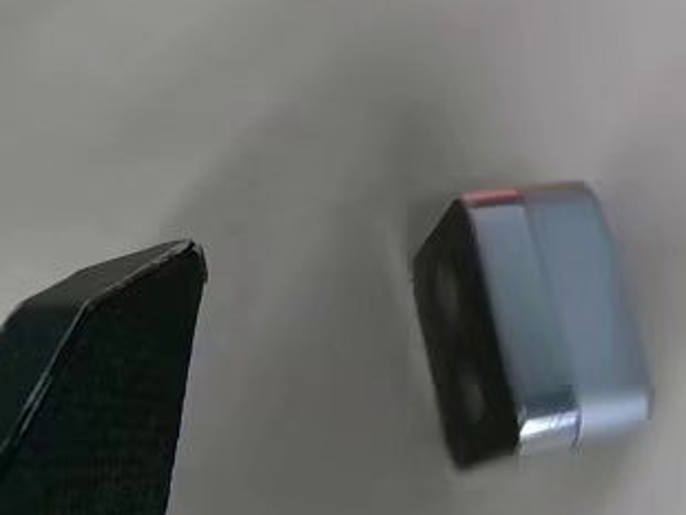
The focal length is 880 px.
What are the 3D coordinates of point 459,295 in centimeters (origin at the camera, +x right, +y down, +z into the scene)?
(2.1, 0.7, 15.8)

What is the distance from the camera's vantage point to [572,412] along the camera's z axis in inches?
5.69

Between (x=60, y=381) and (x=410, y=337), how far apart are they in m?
0.112

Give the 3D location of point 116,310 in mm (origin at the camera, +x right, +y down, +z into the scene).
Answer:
(-20, 4, 79)

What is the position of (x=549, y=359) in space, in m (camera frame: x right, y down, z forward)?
(0.035, 0.017, 0.147)

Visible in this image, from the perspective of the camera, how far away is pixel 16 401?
2.59 inches

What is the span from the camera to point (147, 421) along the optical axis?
0.085 metres

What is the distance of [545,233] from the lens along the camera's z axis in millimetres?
155

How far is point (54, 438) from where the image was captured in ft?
0.220

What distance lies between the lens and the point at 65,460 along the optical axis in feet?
0.226

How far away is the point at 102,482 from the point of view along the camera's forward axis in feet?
0.245

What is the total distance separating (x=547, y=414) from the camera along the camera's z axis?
0.471 feet

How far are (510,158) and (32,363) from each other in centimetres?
14.1

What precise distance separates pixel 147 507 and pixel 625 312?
9.7cm

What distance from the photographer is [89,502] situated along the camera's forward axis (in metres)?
0.072

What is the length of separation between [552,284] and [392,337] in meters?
0.036
